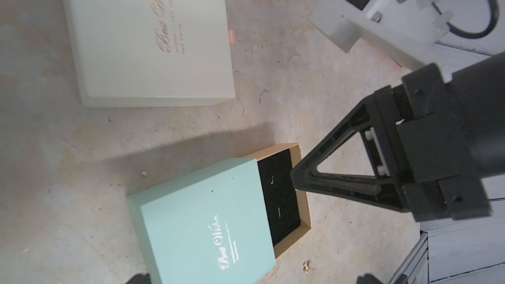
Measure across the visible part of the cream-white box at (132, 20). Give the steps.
True span ≈ 9.5 cm
Edge pixels: (68, 27), (225, 10)
Span in the image = √((225 − 68)² + (27 − 10)²) = 158 px
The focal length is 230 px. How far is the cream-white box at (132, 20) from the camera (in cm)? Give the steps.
Distance from the camera = focal length × true span ÷ span in the image = 230 × 9.5 ÷ 158 = 13.8 cm
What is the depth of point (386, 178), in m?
0.123
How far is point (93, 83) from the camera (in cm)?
11.3
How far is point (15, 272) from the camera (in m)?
0.120
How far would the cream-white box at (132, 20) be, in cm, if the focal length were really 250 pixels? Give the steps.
Distance from the camera = focal length × true span ÷ span in the image = 250 × 9.5 ÷ 158 = 15.0 cm
